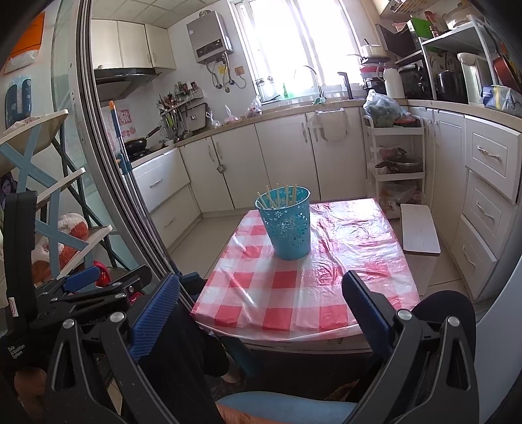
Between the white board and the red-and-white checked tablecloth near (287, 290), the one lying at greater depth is the white board.
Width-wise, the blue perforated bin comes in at 11.2 cm.
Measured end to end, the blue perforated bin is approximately 19.4 cm.
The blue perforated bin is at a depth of 45.2 cm.
